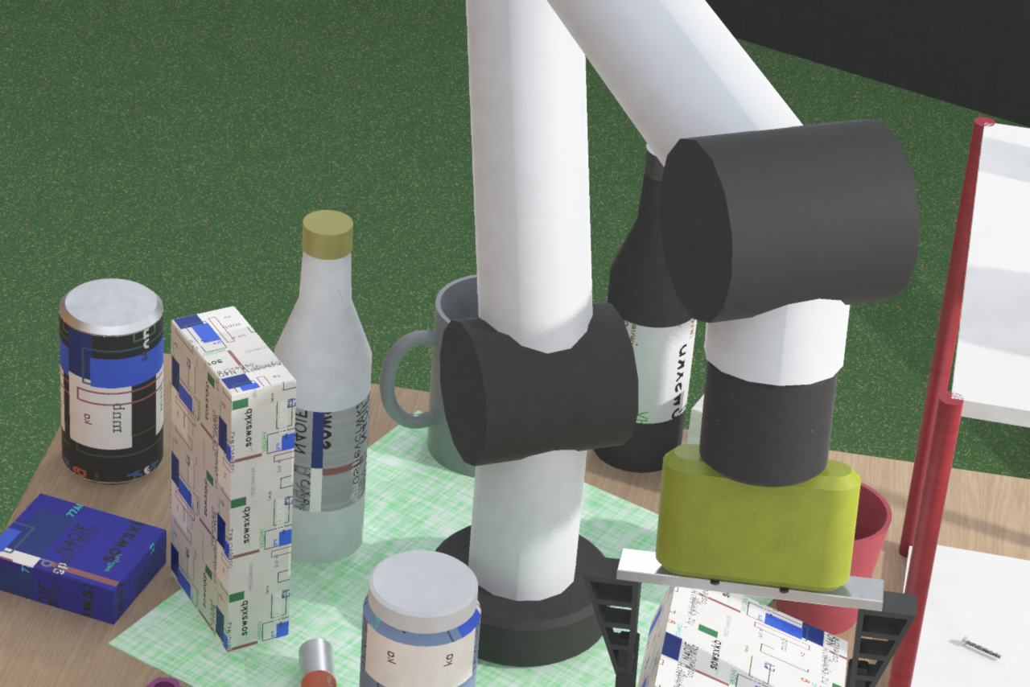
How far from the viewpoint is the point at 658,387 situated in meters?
1.847

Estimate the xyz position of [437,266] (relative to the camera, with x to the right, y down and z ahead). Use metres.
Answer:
(-0.106, -0.105, 3.841)

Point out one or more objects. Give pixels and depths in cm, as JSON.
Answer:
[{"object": "can", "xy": [111, 380], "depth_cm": 178.2}, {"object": "bottle", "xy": [327, 396], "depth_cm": 170.5}]

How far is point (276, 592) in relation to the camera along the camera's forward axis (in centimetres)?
168.4

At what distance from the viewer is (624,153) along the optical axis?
415.2 cm

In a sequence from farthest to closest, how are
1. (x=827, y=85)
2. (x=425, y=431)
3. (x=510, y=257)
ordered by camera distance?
1. (x=827, y=85)
2. (x=425, y=431)
3. (x=510, y=257)

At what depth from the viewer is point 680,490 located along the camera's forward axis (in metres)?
1.360

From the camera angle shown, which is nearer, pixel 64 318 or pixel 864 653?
pixel 864 653

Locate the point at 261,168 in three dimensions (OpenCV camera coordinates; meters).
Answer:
(-0.363, -0.251, 4.038)

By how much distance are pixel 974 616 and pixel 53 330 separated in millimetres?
2087

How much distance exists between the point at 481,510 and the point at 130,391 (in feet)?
0.854

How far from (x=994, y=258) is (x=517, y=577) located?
14.11 inches

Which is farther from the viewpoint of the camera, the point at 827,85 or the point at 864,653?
the point at 827,85

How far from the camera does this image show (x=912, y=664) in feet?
4.880

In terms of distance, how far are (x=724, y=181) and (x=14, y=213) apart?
8.990 ft

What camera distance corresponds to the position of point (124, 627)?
5.601 ft

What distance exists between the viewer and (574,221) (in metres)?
1.604

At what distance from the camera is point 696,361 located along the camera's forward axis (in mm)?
3682
